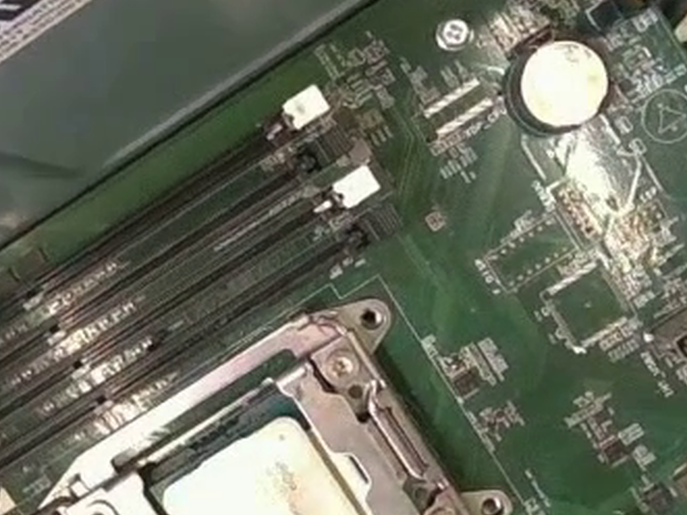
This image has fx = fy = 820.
### Tell me how far it is between point x=235, y=40 and point x=318, y=206. Give it in mm. Answer in JSON.
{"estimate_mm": 47}

### How far is point x=328, y=451 away from point x=239, y=150? Give it in mm. Answer in JSON.
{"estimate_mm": 75}

### Tell me the distance from the camera to point x=239, y=150. Give it in mm. Answer in JSON.
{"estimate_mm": 196}

### Quick one: depth of point x=318, y=206? Give it in mm. Answer in JSON.
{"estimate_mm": 194}

